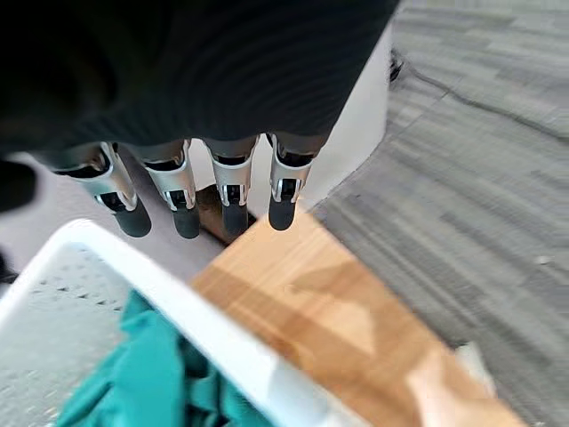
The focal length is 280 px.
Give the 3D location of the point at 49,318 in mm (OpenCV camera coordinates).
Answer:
(-157, 65, 201)

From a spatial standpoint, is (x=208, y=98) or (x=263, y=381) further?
(x=263, y=381)

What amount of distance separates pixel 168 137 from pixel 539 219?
0.756 metres

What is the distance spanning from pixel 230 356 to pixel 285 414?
3.0 centimetres

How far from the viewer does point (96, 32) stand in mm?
42

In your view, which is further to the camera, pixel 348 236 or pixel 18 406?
pixel 348 236

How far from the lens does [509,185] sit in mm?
620

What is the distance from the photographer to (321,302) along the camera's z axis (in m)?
0.234

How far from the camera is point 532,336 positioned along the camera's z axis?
50.0cm

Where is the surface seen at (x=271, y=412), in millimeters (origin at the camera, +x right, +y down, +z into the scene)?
(1, 70, 107)

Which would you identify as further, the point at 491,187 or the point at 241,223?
the point at 491,187

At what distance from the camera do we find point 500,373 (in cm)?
50.4

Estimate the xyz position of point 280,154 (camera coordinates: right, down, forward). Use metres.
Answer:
(0.004, -0.026, 0.101)

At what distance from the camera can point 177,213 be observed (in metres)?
0.144

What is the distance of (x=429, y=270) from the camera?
63.2 centimetres

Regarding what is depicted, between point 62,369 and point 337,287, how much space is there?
23.3 centimetres

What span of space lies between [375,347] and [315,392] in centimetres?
11.7

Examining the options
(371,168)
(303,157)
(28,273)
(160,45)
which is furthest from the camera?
(371,168)

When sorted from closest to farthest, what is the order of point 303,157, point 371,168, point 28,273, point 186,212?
point 303,157 < point 186,212 < point 28,273 < point 371,168

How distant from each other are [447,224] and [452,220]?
0.60 inches

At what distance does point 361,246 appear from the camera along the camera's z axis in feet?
2.436

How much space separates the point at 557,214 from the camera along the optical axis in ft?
1.804

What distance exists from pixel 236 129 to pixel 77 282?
19.2cm
